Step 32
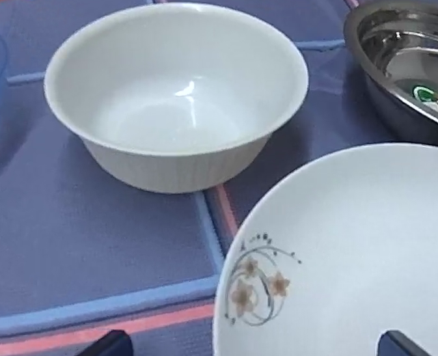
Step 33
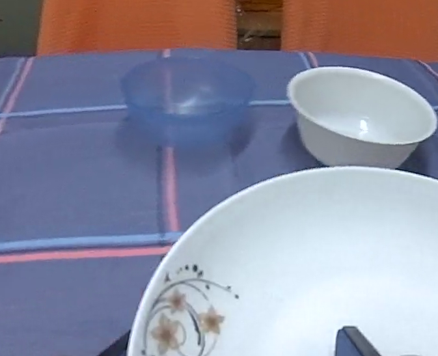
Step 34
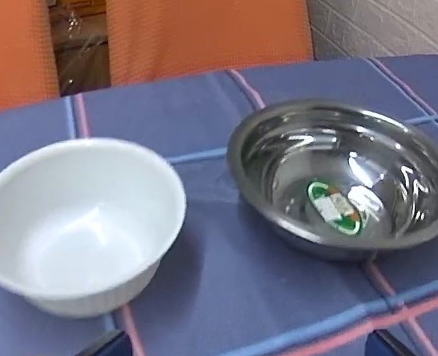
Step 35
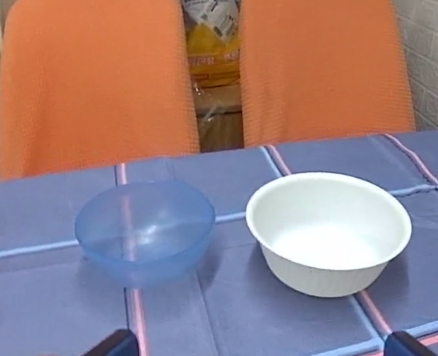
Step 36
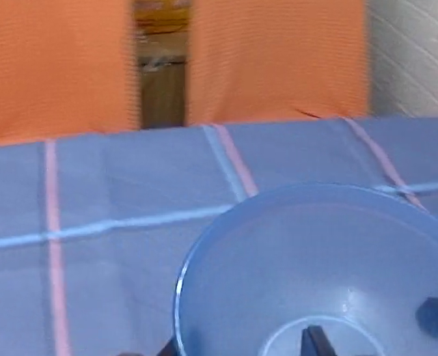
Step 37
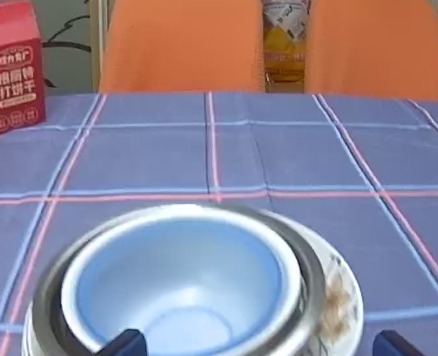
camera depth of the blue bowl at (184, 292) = 274 millimetres
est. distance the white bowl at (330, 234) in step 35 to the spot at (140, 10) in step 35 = 611 millimetres
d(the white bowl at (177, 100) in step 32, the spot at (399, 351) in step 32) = 174 millimetres
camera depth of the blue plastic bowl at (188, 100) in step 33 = 415 millimetres
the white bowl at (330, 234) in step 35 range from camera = 374 millimetres
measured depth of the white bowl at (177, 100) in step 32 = 254 millimetres
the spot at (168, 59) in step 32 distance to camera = 250 millimetres
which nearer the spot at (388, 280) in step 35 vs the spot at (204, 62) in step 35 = The spot at (388, 280) in step 35
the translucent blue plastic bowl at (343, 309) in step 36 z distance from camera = 159 millimetres
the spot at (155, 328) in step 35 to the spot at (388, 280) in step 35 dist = 172 millimetres
